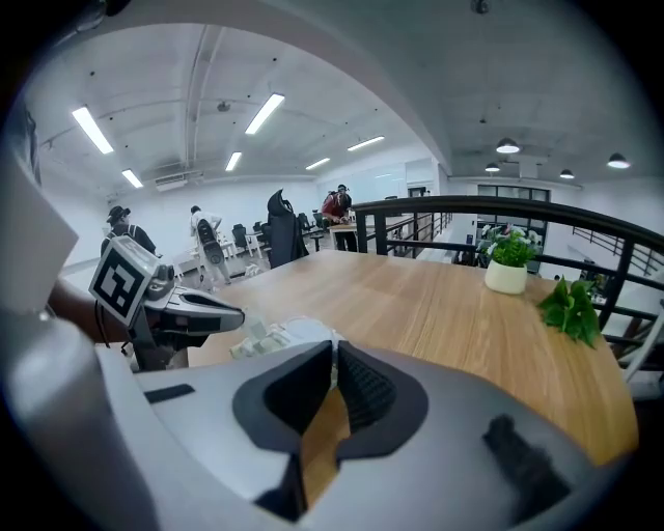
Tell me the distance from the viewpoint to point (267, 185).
The camera is 5.24 m from point (267, 185).
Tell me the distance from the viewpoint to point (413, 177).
The camera is 4.27 m from point (413, 177).
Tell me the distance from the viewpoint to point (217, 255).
The camera is 2.42 m from point (217, 255).
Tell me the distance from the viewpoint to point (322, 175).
The camera is 5.60 m from point (322, 175).
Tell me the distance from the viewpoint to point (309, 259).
The camera is 0.85 m from point (309, 259).
